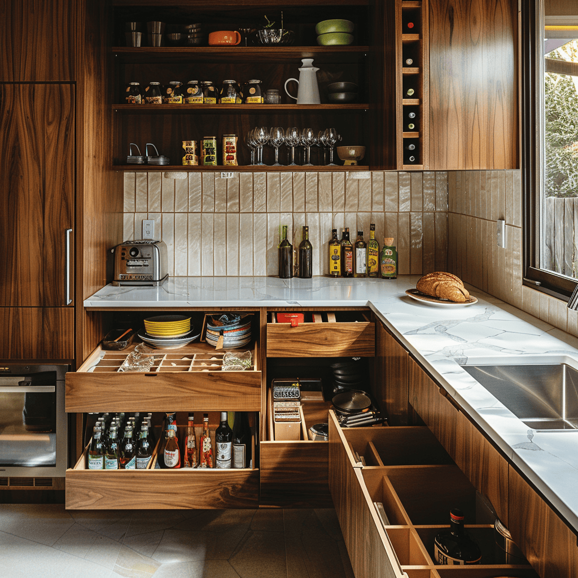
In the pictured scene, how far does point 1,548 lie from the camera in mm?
2164

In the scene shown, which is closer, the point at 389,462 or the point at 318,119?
the point at 389,462

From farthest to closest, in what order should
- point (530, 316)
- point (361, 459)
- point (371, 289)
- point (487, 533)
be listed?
point (371, 289)
point (530, 316)
point (361, 459)
point (487, 533)

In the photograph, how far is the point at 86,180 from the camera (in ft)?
7.88

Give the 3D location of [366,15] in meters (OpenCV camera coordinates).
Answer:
(0.40, -1.41, 2.95)

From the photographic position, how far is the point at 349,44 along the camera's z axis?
112 inches

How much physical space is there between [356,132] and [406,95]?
2.11ft

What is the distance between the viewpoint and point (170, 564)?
2.06m

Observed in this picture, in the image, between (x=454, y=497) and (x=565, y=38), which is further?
(x=565, y=38)

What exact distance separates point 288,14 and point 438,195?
124cm

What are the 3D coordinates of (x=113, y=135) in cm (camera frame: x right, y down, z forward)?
(-87, -76, 283)

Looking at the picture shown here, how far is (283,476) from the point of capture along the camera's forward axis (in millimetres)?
2258

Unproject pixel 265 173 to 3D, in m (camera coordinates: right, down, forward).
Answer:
(-0.13, -0.63, 3.14)

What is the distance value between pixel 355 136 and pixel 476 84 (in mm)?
849

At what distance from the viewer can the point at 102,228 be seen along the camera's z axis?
2697 millimetres

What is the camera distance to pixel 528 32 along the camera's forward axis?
7.33 ft

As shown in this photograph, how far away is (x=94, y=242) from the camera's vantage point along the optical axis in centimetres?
258

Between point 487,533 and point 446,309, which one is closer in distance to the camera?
point 487,533

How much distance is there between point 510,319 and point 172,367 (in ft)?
4.34

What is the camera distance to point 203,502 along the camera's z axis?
89.4 inches

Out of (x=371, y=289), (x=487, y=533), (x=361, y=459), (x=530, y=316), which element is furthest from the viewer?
(x=371, y=289)

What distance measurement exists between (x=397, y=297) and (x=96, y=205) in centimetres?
142

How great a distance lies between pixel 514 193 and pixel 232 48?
4.89 feet
